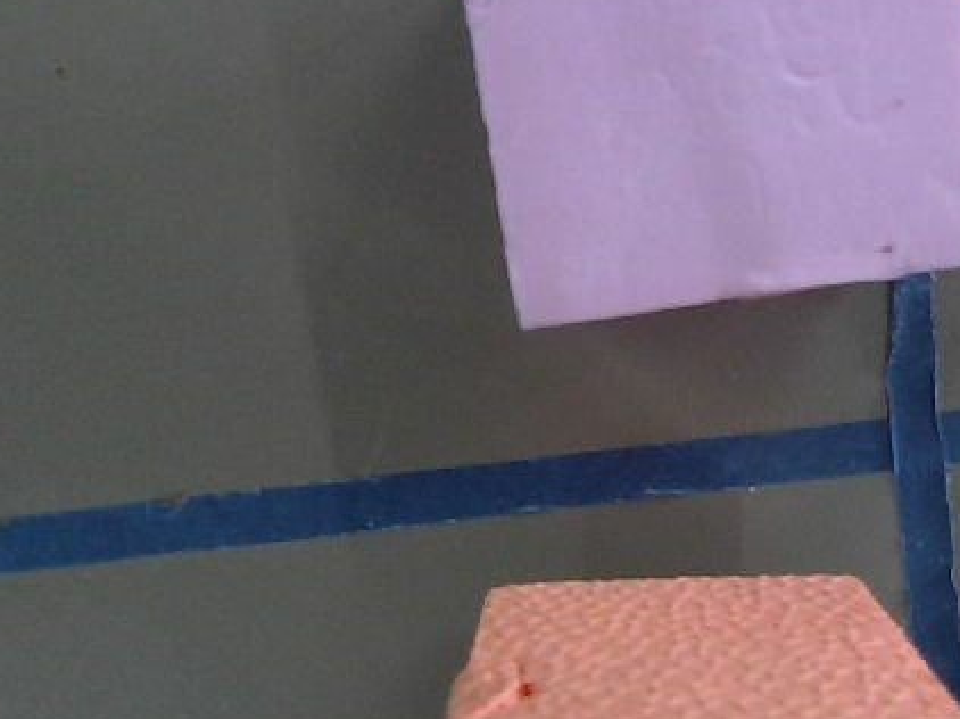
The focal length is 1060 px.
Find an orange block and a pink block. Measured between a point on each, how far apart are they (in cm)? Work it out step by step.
Orange block: at (656, 690), depth ≈ 12.3 cm
Pink block: at (722, 10), depth ≈ 12.8 cm
Difference in the image plane ≈ 8.1 cm
Depth difference = 12.8 − 12.3 = 0.5 cm
Straight-line distance = √(difference in the image plane² + depth difference²) = √(8.1² + 0.5²) = 8.1 cm
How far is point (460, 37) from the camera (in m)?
0.185
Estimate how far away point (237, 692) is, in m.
0.189
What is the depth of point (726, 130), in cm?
12.9
